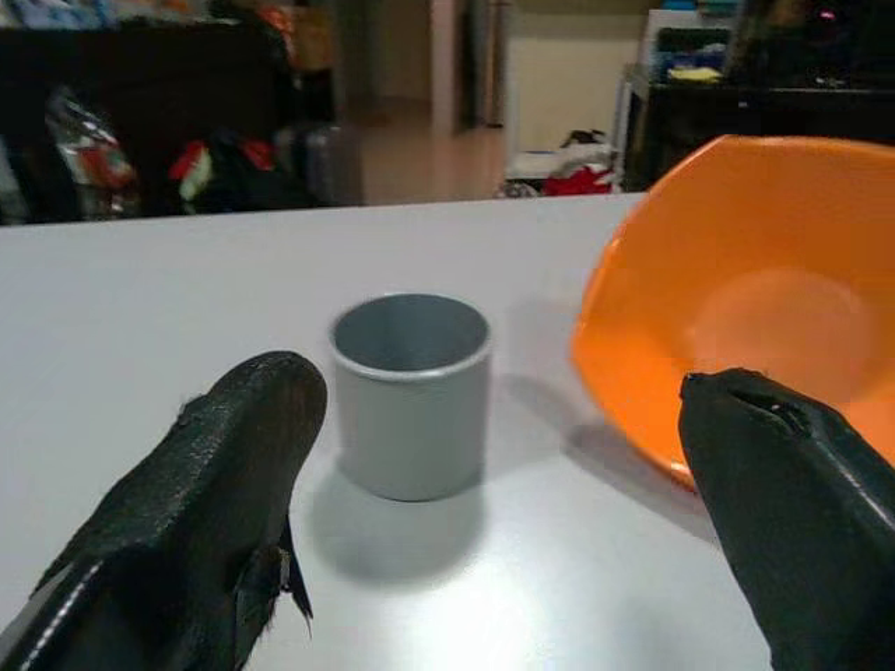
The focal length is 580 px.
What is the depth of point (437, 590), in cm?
24.1
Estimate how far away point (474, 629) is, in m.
0.23
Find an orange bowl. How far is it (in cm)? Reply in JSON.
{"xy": [753, 262], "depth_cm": 32.6}
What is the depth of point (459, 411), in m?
0.26
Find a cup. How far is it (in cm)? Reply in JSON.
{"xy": [411, 352], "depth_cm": 31.2}
